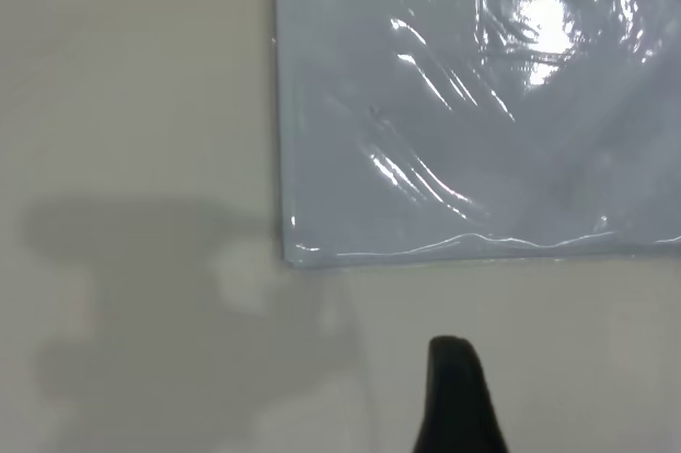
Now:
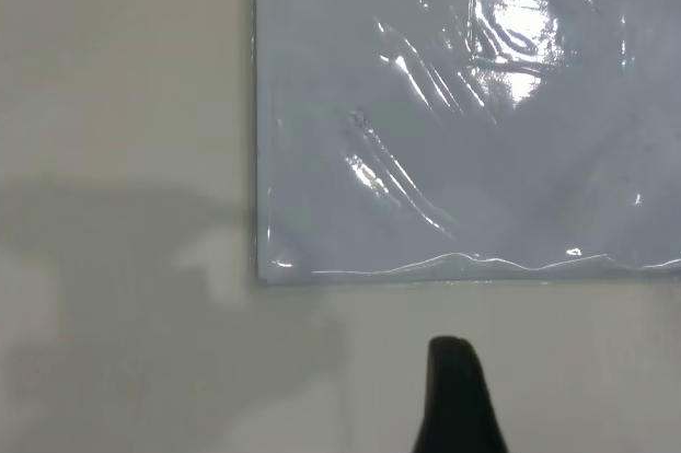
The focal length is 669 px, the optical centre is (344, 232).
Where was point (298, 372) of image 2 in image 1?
[327, 348]
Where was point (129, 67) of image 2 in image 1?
[164, 74]
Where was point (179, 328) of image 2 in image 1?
[217, 310]
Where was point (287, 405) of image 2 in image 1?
[318, 379]
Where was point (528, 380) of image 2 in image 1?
[545, 352]
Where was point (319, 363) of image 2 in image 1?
[346, 340]
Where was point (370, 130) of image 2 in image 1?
[386, 121]
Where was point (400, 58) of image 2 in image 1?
[412, 54]
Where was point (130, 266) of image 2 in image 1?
[172, 255]
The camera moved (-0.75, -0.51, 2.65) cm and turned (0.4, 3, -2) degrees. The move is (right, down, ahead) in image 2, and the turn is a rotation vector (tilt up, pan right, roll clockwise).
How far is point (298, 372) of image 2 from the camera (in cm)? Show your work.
Same point in image 1: (327, 348)
Lens distortion: small
Without the rotation = (327, 348) rotated by (-0.4, -3, 2) degrees = (288, 352)
Disparity in y = 352 - 372 = -20 px
Pixels from centre = 352 - 232 = 120 px
Depth = (focal length · move down - pixels from centre · move ahead) / disparity = (669 · (-0.51) - 120 · 2.65) / (-20) = (-341.19 - 318) / (-20) = -659.19 / (-20) = 33.0 cm
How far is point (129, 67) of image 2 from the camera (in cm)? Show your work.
Same point in image 1: (164, 74)
Lens distortion: small
Without the rotation = (164, 74) rotated by (-0.4, -3, 2) degrees = (132, 70)
Disparity in x = 132 - 129 = 3 px, too small to triangulate
Depth by eye ≈ 31.5 cm
